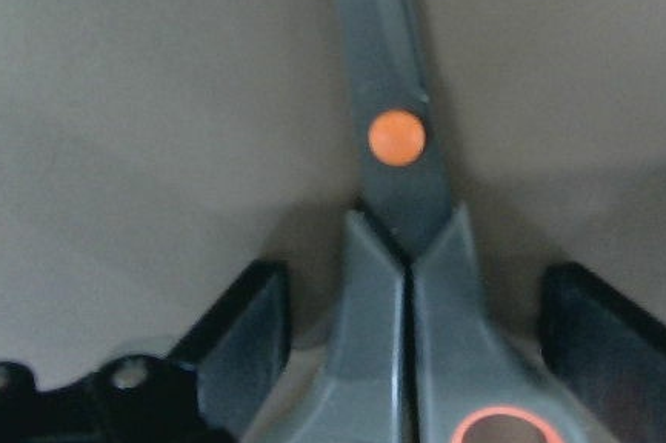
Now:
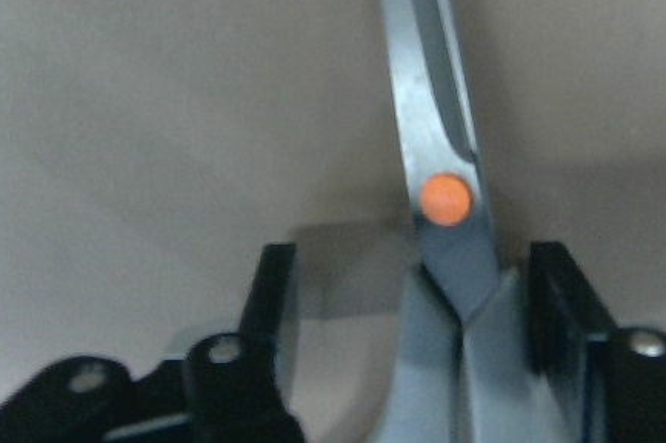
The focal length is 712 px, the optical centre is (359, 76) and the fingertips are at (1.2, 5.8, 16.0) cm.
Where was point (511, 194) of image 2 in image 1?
[527, 207]
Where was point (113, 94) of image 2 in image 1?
[107, 94]
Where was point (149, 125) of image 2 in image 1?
[147, 128]
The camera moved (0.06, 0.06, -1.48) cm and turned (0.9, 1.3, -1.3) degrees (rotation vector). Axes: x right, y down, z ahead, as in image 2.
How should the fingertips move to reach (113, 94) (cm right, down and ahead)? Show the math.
Same point in image 1: (107, 94)
Lens distortion: small
Without the rotation = (107, 94) rotated by (-0.9, -1.3, 1.3) degrees = (88, 99)
Shift in x = 88 − 113 = -25 px
Pixels from centre = 88 − 359 = -271 px
Depth = (focal length × move right − pixels from centre × move ahead) / shift = (712 × 0.06 − (-271) × (-1.48)) / (-25) = (42.72 − 401.08) / (-25) = -358.36 / (-25) = 14.3 cm
Right of the camera = (x − centre x) × depth / focal length = (113 − 359) × 14.3 / 712 = -4.9 cm
Down from the camera = (y − centre y) × depth / focal length = (94 − 76) × 14.3 / 712 = 0.4 cm
From the fingertips = (right, down, depth) − fingertips = (-4.9, 0.4, 14.3) − (1.2, 5.8, 16.0) = (-6.1, -5.4, -1.7) cm
If I closed now, would that point be between the fingertips? no
